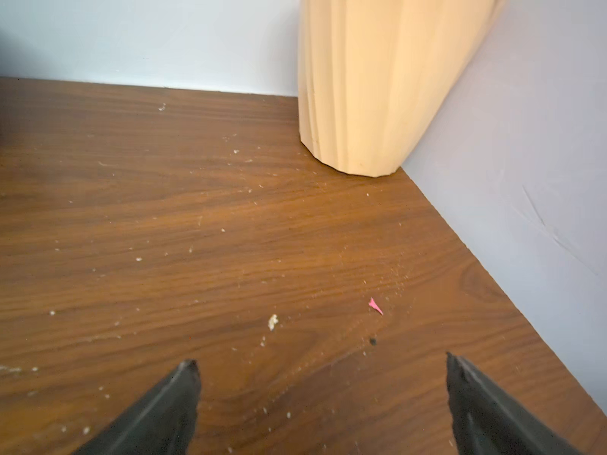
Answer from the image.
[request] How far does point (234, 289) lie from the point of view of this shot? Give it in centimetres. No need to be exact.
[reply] 19 centimetres
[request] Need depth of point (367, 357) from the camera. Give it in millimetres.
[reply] 170 millimetres
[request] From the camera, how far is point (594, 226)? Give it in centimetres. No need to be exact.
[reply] 19 centimetres
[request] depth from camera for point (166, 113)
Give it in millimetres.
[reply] 347 millimetres
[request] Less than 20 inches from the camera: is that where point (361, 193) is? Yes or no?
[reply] yes
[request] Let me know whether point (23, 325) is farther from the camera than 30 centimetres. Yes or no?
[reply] no
